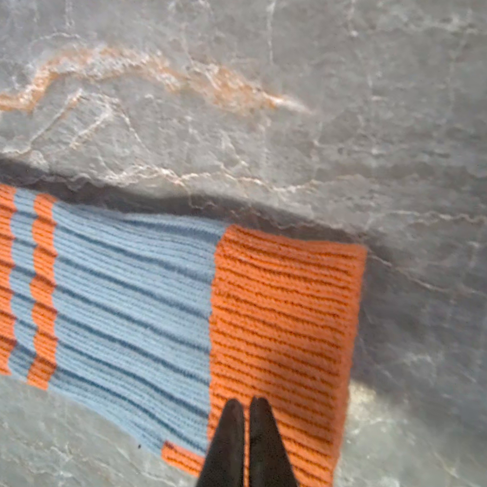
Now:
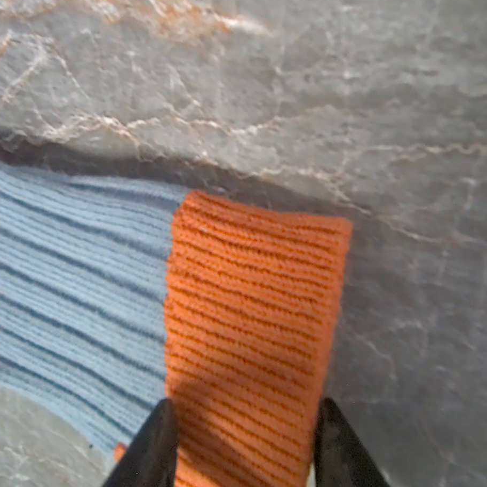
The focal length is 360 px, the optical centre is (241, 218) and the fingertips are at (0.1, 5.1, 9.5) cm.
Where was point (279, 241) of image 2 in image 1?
[306, 267]
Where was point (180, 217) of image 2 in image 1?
[221, 248]
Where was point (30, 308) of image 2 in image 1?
[89, 325]
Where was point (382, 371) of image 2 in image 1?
[396, 396]
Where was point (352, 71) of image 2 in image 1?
[379, 148]
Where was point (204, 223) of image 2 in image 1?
[242, 253]
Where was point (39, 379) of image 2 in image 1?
[97, 387]
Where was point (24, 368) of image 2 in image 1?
[83, 378]
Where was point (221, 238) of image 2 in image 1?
[257, 265]
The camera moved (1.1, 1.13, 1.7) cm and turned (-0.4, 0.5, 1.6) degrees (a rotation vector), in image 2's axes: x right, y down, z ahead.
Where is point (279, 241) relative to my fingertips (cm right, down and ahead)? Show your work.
In image 1: (306, 267)
Lens distortion: small, but non-square pixels can throw off triangulation
Depth by eye: about 8.3 cm
Right of the camera = (x - centre x) * depth / focal length = (279 - 241) * 8.3 / 360 = 0.9 cm
Down from the camera = (y - centre y) * depth / focal length = (241 - 218) * 8.3 / 360 = 0.5 cm
Offset = (right, down, depth) - fingertips = (0.9, 0.5, 8.3) - (0.1, 5.1, 9.5) = (0.8, -4.6, -1.2) cm
Is that point where the fingertips would close? no
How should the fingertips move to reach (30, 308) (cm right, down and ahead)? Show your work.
In image 1: (89, 325)
Lens distortion: small
Corrected for the turn = (89, 325) rotated by (0.4, -0.5, -1.6) degrees = (89, 327)
Parallax in x = 89 - 30 = 59 px
Pixels from centre = 89 - 241 = -152 px
Depth = (focal length * move right - pixels from centre * move ahead) / parallax = (360 * 1.1 - (-152) * 1.7) / 59 = (396 - (-258.4)) / 59 = 654.4 / 59 = 11.1 cm
Right of the camera: about -6.5 cm
Down from the camera: about 2.6 cm
Offset = (right, down, depth) - fingertips = (-6.5, 2.6, 11.1) - (0.1, 5.1, 9.5) = (-6.6, -2.5, 1.6) cm
Is that point where the fingertips would close? no
